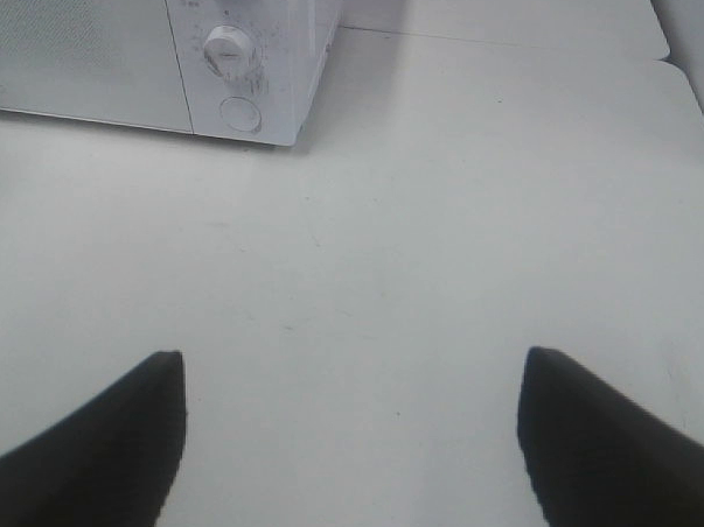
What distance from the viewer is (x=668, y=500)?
7.2cm

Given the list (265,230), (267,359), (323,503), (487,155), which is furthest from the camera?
(487,155)

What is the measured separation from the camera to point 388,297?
0.436 metres

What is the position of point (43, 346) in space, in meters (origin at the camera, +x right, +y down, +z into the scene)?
(-0.209, 0.056, 0.402)

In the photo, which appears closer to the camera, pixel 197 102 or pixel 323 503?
pixel 323 503

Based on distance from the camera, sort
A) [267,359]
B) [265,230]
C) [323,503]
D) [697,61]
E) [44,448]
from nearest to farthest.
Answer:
[44,448]
[323,503]
[267,359]
[265,230]
[697,61]

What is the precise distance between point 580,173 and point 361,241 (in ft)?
0.727

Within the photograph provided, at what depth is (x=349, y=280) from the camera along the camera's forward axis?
1.459 feet

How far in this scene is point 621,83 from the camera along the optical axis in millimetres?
628

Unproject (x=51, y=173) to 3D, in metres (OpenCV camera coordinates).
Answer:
(-0.260, -0.079, 0.509)

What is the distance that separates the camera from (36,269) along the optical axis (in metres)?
0.443

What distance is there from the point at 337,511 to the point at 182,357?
0.144 m

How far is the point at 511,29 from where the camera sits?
2.262ft

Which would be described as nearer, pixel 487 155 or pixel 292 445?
pixel 292 445

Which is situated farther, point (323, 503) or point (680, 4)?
point (680, 4)

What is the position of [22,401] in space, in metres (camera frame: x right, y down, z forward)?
(-0.209, 0.087, 0.378)

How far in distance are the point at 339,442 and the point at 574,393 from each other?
0.286 meters

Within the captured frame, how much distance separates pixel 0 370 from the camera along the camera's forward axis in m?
0.391

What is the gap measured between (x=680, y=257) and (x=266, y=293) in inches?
13.06

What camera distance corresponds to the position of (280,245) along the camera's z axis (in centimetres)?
46.5

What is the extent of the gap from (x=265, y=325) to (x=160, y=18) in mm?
246

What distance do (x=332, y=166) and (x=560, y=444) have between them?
44.3cm

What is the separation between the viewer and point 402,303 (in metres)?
0.433
